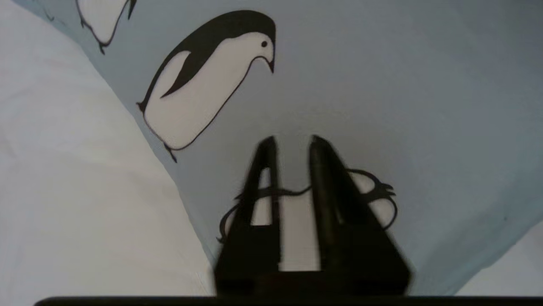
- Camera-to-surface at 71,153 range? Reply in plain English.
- Looks like 380 mm.
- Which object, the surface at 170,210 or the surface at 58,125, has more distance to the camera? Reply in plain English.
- That would be the surface at 58,125.
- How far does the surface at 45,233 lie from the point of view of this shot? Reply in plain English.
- Depth: 358 mm.
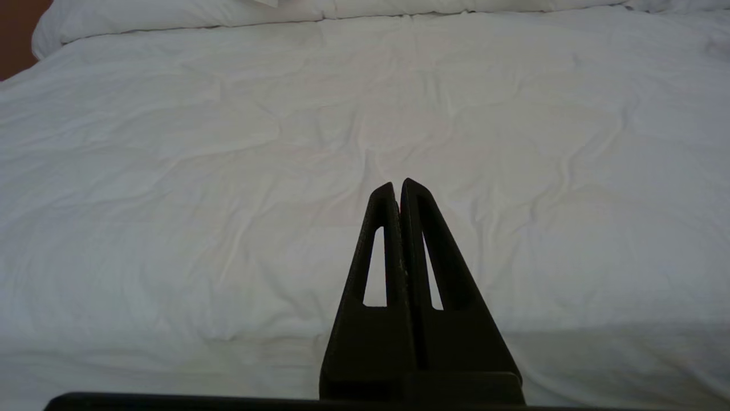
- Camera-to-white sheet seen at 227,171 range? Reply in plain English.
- Looks like 550 mm.
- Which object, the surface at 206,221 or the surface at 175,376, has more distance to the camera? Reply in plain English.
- That would be the surface at 206,221.
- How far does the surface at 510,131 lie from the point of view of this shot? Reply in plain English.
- Depth: 619 mm.
